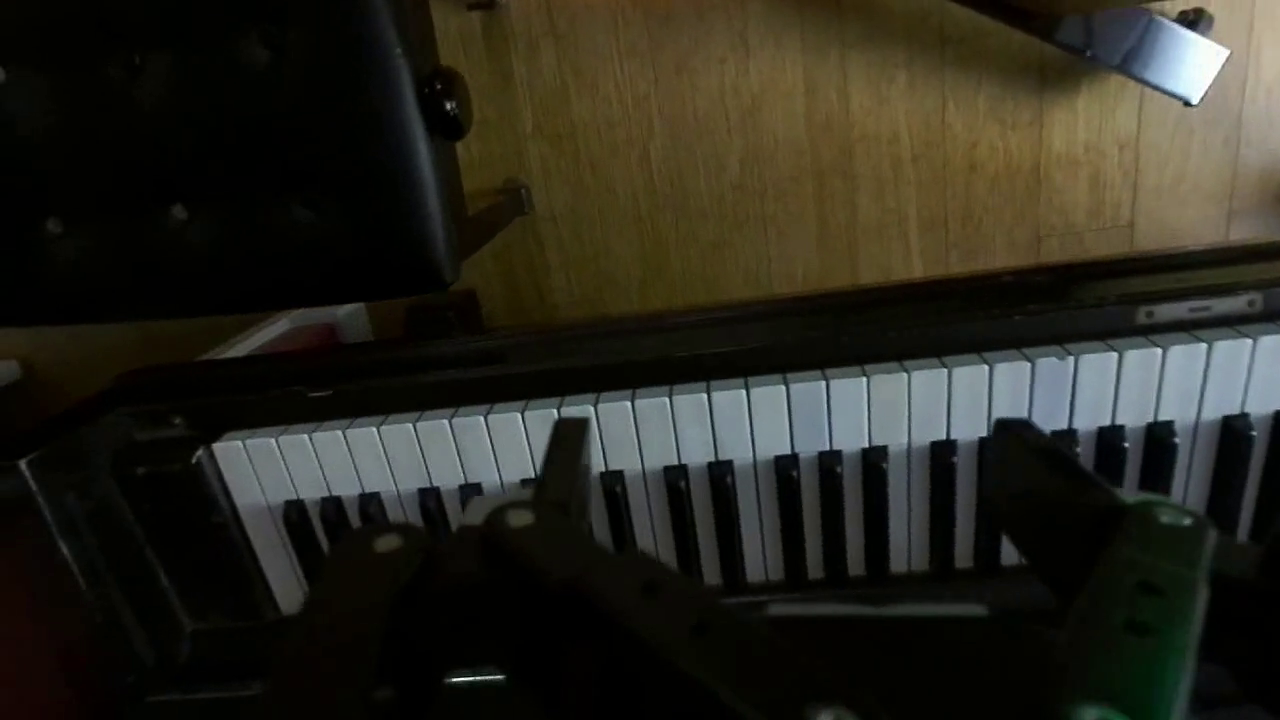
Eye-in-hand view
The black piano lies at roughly 45.3 cm from the camera.
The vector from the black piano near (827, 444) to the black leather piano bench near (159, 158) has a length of 66.5 cm.
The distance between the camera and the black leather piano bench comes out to 69.2 cm.
